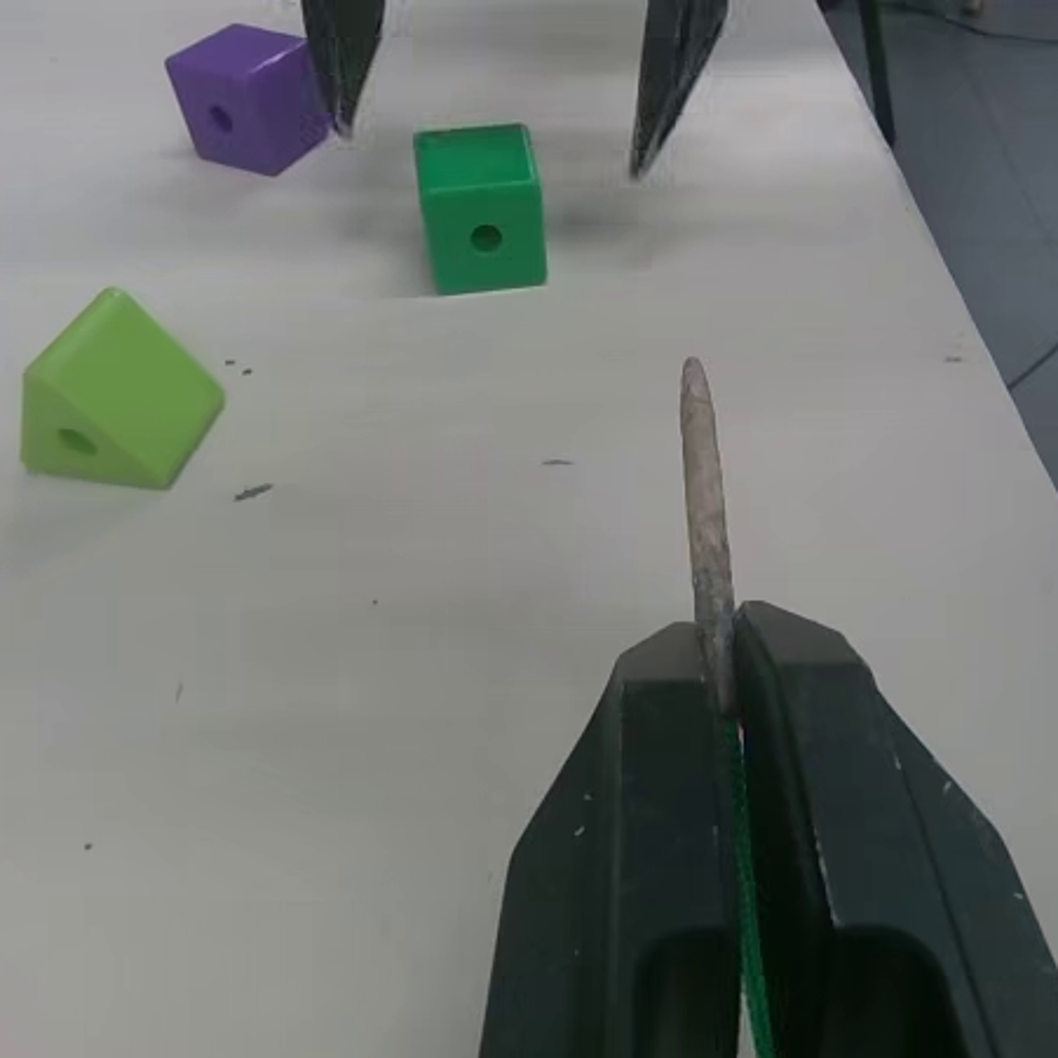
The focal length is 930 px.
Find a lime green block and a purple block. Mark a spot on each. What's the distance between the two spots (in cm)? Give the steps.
Lime green block: at (118, 404), depth ≈ 18.0 cm
Purple block: at (245, 83), depth ≈ 24.8 cm
Gap across the image ≈ 9.9 cm
Depth gap = 24.8 − 18.0 = 6.8 cm
Distance = √(gap across the image² + depth gap²) = √(9.9² + 6.8²) = 12.0 cm
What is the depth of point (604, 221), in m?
0.25
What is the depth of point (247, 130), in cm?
25.8
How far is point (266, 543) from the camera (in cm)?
17.9
